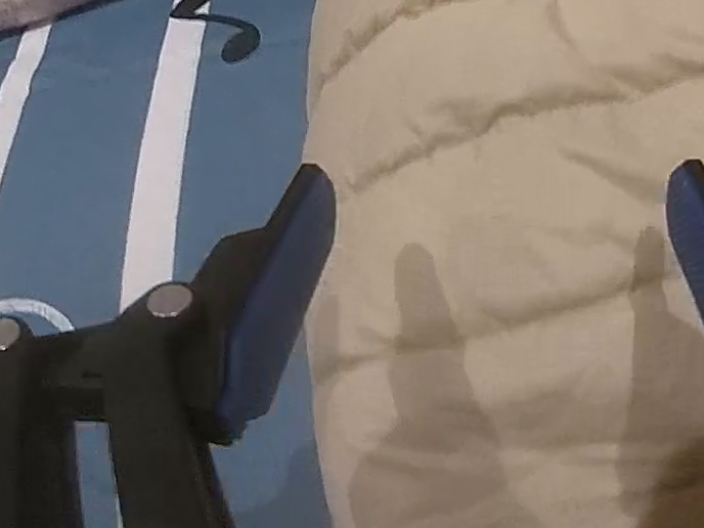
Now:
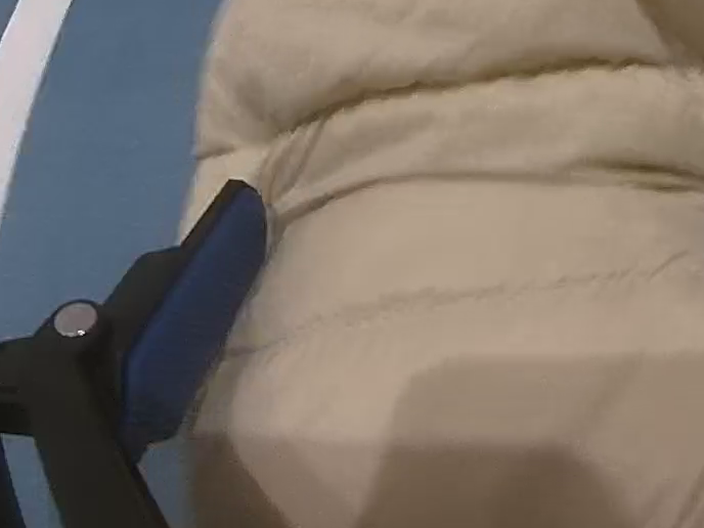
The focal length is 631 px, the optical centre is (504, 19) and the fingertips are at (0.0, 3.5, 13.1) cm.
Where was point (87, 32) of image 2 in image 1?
[212, 105]
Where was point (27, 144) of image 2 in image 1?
[184, 193]
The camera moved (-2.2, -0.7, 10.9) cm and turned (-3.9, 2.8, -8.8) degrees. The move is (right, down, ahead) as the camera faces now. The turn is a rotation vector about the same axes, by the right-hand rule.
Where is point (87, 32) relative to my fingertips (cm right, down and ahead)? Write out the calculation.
In image 1: (212, 105)
Lens distortion: too large to triangulate
Depth ≈ 19.0 cm
Right of the camera ≈ -15.0 cm
Down from the camera ≈ 0.4 cm
Offset = (right, down, depth) − fingertips = (-15.0, 0.4, 19.0) − (0.0, 3.5, 13.1) = (-15.0, -3.1, 5.9) cm
Is that point where the fingertips would close? no
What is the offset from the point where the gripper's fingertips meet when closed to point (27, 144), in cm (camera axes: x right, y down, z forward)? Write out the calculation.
In image 1: (184, 193)
Lens distortion: too large to triangulate
Depth ≈ 15.7 cm
Right of the camera ≈ -15.4 cm
Down from the camera ≈ 4.0 cm
Offset = (right, down, depth) − fingertips = (-15.4, 4.0, 15.7) − (0.0, 3.5, 13.1) = (-15.4, 0.5, 2.6) cm
Is that point where the fingertips would close? no
